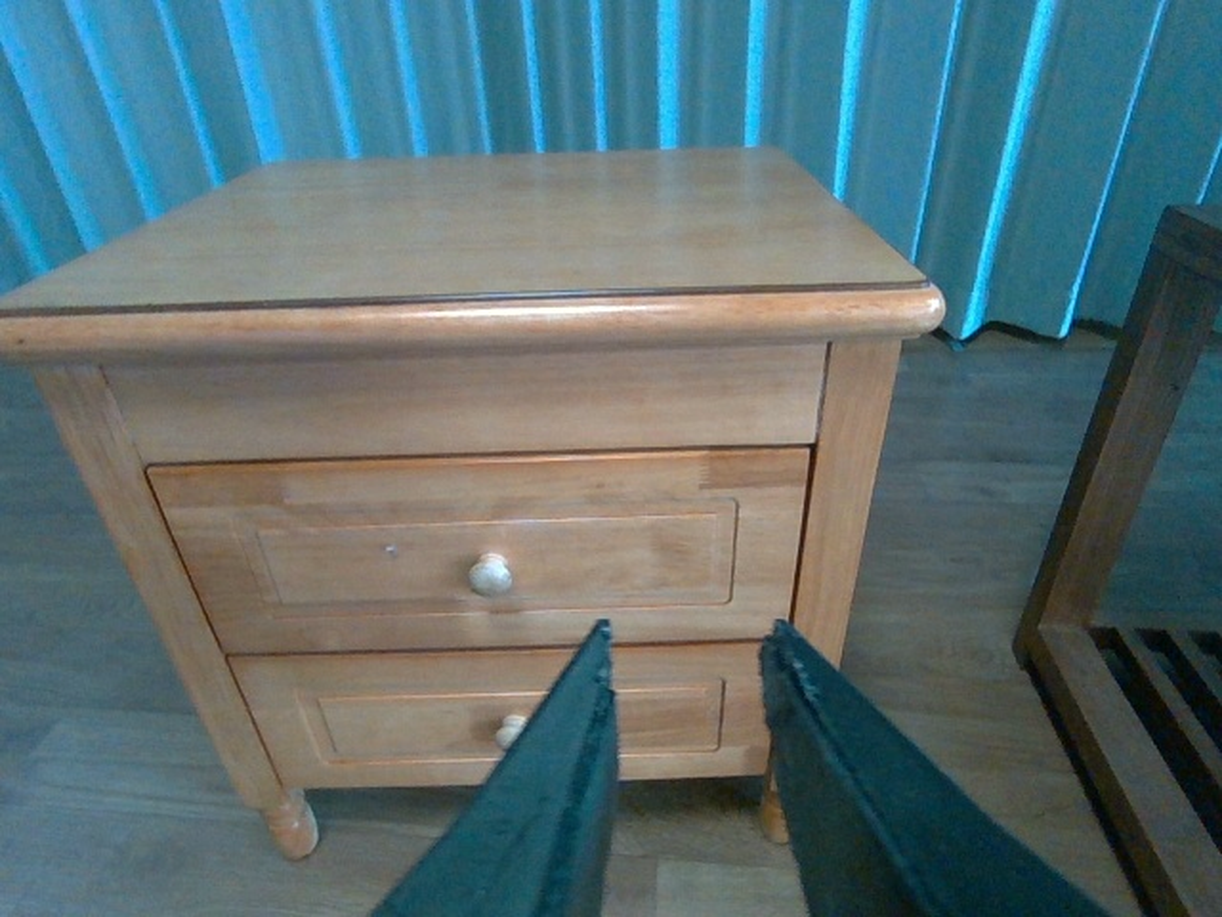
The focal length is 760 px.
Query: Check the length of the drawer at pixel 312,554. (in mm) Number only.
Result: 377
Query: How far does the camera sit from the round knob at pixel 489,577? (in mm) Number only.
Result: 453
